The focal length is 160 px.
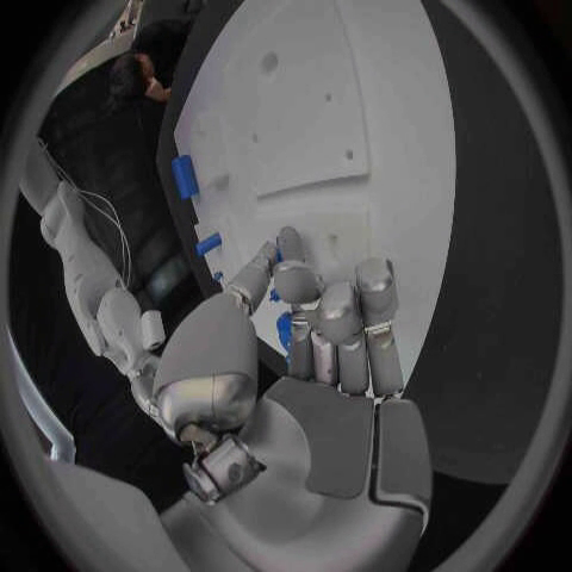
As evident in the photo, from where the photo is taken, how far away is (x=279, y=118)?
9.5 cm

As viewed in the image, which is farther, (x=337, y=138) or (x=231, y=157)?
(x=231, y=157)

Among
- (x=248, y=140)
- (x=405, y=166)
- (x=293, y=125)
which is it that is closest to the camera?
(x=405, y=166)

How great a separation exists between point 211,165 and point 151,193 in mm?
901

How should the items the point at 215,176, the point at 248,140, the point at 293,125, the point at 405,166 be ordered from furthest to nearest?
1. the point at 215,176
2. the point at 248,140
3. the point at 293,125
4. the point at 405,166

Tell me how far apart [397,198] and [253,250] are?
0.528 ft

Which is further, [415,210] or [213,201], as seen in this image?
[213,201]

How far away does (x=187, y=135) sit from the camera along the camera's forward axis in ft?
0.621

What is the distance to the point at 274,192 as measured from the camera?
0.455 feet

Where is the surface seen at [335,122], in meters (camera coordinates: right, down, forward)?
(0.028, -0.079, 0.075)

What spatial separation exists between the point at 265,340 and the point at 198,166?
0.923 feet

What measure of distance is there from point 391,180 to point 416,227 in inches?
1.08

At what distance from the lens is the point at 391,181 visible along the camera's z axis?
78mm

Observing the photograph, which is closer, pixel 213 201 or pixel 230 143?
pixel 230 143

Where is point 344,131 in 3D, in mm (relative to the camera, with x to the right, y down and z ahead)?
(33, -73, 75)

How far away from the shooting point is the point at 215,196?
0.688ft

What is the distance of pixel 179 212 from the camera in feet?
1.314

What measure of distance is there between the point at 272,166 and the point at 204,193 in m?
0.174

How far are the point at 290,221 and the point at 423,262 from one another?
0.105m

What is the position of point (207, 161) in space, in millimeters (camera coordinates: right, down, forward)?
(-109, -137, 180)

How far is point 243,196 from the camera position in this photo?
168 millimetres

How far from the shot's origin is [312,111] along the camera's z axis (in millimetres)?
80

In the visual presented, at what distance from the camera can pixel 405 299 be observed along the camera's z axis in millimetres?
102
